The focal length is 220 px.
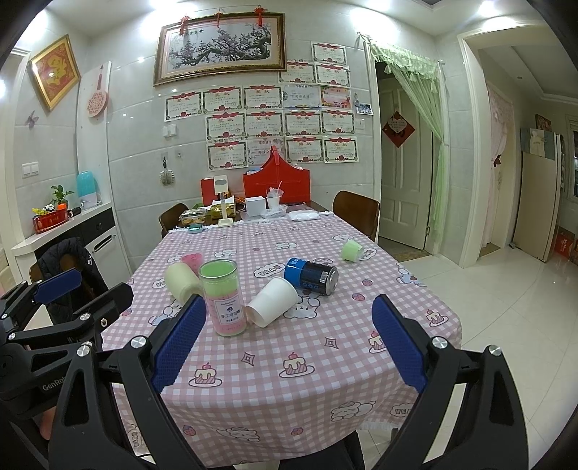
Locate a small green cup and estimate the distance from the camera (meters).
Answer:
(351,251), 0.602 meters

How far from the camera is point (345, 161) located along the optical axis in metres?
1.583

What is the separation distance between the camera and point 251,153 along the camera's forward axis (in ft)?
4.725

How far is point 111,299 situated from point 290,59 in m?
1.741

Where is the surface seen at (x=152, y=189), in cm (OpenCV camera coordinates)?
(-97.4, -32.6, 136.8)

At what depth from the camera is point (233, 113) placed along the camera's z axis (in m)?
1.321

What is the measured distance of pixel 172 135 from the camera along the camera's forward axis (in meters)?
1.278

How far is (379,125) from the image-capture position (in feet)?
5.029

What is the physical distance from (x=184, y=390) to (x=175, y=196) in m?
1.428

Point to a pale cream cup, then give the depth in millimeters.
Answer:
(182, 281), 436 millimeters

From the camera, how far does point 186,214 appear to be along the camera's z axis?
1068mm

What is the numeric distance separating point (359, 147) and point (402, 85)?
0.783 meters

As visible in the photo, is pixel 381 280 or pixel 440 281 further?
pixel 440 281

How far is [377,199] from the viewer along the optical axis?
1740 mm

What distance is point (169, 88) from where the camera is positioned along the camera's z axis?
3.771 ft

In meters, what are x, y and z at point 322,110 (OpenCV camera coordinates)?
(0.249, -0.901, 1.425)

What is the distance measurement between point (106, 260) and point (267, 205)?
1.207m

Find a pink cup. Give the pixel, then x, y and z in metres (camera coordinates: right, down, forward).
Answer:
[191,260], at (-0.248, 0.065, 0.533)

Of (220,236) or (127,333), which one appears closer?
(127,333)

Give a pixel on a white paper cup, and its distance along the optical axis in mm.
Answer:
(273,300), 395 mm

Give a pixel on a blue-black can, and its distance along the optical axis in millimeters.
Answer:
(312,276), 473 millimeters

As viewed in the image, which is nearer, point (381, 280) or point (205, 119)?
point (381, 280)
